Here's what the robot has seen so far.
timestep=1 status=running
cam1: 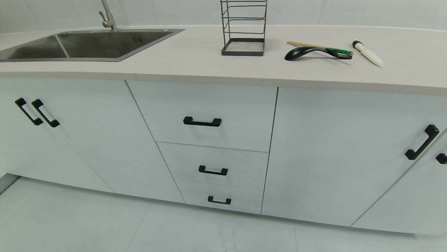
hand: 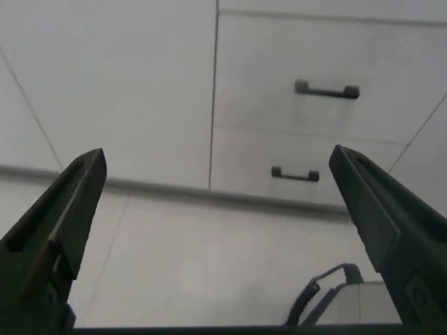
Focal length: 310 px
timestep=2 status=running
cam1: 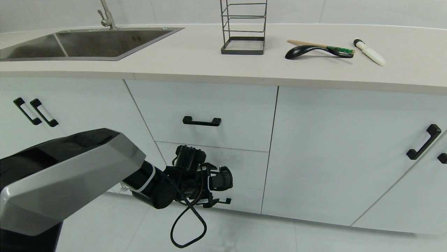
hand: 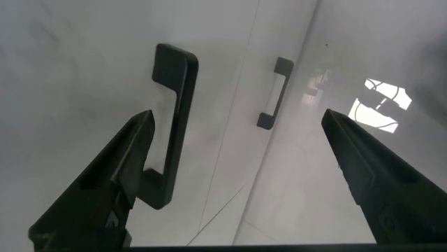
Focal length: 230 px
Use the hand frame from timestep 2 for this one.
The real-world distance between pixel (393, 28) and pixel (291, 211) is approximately 0.404 metres.
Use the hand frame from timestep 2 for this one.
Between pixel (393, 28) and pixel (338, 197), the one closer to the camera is pixel (393, 28).
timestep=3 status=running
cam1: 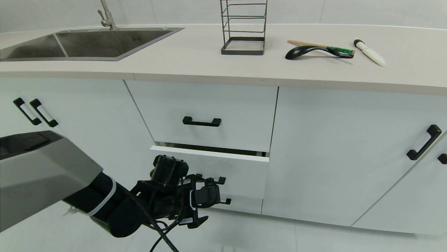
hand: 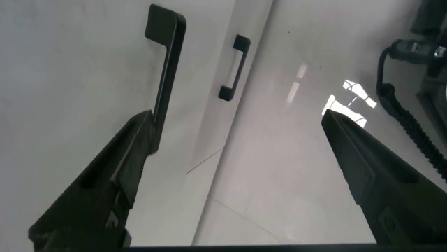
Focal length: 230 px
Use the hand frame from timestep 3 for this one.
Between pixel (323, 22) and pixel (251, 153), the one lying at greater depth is pixel (251, 153).
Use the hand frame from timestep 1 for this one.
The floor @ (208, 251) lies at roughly 0.709 metres from the camera.
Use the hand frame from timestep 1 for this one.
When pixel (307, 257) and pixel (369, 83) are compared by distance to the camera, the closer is pixel (369, 83).
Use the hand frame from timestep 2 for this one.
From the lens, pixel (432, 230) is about 0.060 metres away.
